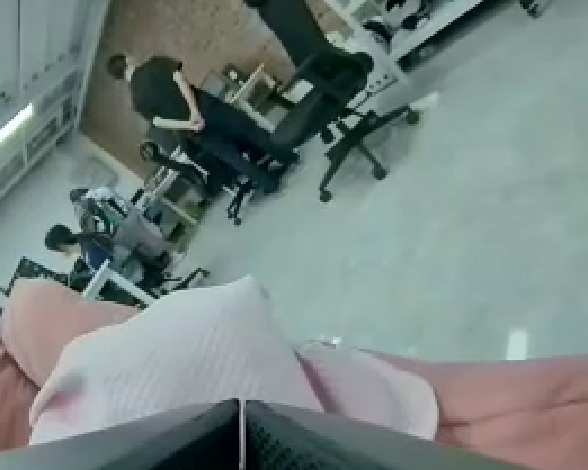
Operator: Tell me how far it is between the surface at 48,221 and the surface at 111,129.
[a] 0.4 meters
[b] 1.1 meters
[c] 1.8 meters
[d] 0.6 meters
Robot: c
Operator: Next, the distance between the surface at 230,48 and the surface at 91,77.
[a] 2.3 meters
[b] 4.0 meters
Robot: a
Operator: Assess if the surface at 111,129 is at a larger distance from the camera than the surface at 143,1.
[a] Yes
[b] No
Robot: a
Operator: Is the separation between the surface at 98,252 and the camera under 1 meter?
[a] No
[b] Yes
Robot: a
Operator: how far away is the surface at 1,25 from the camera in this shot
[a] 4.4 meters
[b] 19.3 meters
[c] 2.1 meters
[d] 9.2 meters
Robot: c
